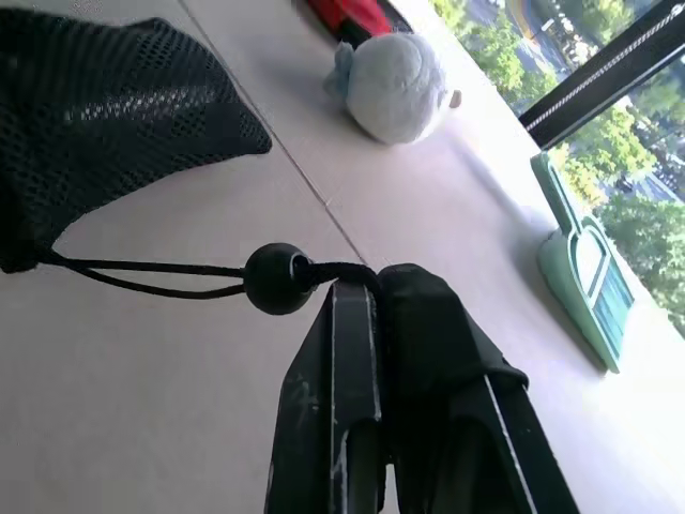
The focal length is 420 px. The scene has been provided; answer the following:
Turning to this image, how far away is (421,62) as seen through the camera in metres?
0.275

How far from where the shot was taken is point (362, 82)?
28.2 centimetres

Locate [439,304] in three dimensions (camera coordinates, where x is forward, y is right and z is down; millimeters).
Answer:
(70, 17, 8)

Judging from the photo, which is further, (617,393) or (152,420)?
(617,393)

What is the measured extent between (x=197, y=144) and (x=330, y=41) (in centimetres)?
24.1

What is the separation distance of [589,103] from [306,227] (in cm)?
84.3

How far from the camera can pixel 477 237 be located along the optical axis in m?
0.355

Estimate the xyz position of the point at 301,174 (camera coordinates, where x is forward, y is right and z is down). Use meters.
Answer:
(0.259, -0.022, -0.051)

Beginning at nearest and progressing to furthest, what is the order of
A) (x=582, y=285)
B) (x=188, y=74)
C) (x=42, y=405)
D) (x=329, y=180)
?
(x=42, y=405)
(x=188, y=74)
(x=329, y=180)
(x=582, y=285)

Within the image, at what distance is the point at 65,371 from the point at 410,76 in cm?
24.9

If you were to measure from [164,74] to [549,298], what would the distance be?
1.160ft

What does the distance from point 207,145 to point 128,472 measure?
0.139 metres

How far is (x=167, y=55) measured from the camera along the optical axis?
178 millimetres

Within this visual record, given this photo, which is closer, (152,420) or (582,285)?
(152,420)

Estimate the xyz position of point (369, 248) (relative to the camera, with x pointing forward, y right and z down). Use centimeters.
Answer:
(25.8, 2.0, -0.5)

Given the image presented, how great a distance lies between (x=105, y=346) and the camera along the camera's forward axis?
142 mm

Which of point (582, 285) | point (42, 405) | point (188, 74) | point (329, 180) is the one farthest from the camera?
point (582, 285)

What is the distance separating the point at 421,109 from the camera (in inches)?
11.36

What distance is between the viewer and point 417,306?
2.79 inches

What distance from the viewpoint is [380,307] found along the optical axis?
3.06 inches

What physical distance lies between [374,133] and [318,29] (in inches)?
5.37

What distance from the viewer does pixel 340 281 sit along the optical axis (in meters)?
0.087

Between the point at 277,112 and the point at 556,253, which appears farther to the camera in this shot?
the point at 556,253
